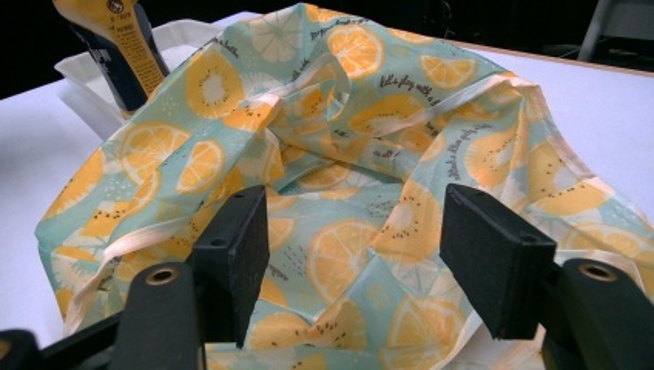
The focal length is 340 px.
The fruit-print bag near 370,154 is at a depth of 22.4 centimeters.
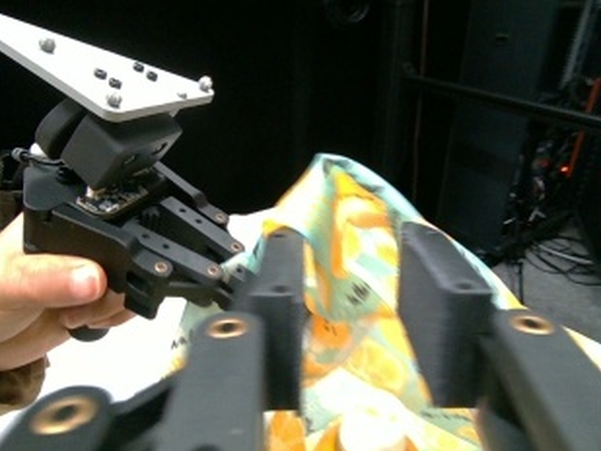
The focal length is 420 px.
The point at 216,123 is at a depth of 135.5 centimeters.
